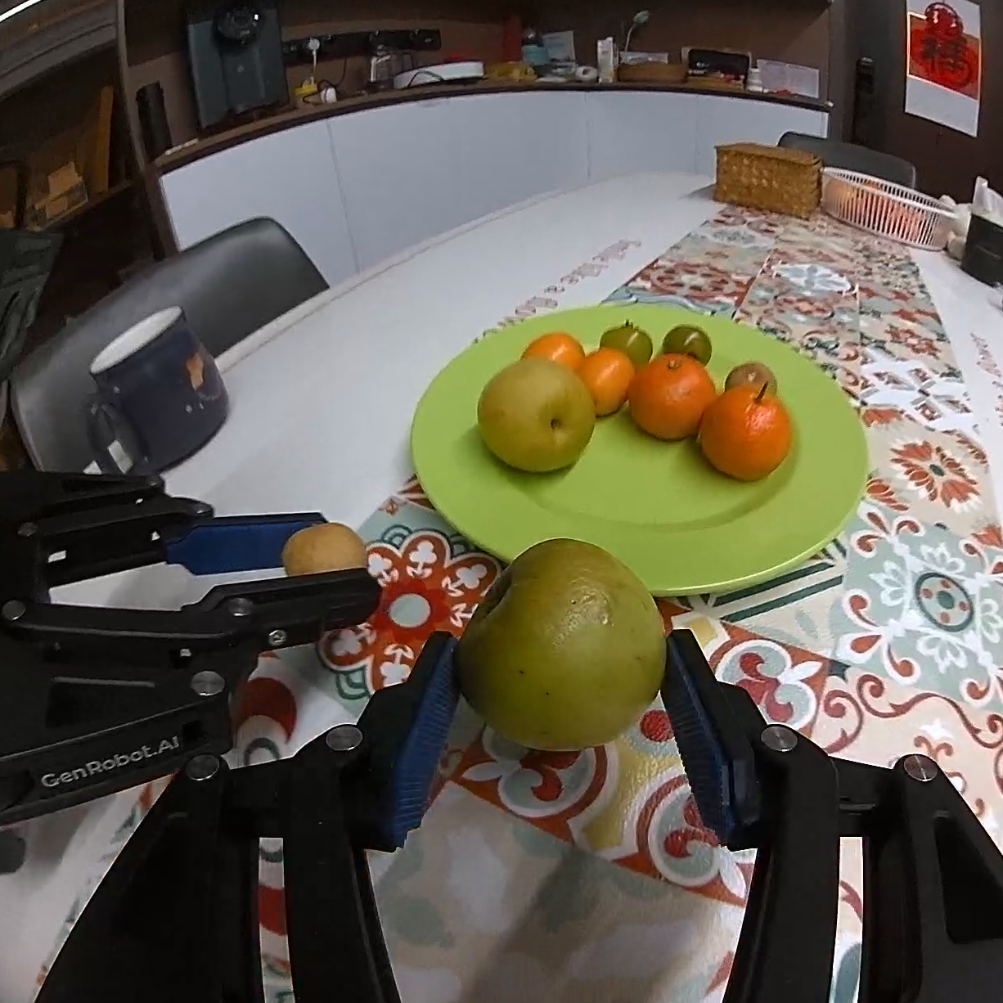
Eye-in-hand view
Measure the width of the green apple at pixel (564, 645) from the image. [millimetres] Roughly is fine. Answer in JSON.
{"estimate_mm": 43}
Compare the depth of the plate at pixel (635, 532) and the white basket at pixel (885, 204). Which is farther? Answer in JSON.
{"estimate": "white basket"}
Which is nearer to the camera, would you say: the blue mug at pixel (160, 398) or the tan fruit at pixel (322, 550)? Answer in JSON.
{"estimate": "tan fruit"}
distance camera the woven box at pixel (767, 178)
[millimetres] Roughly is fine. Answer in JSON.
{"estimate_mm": 597}
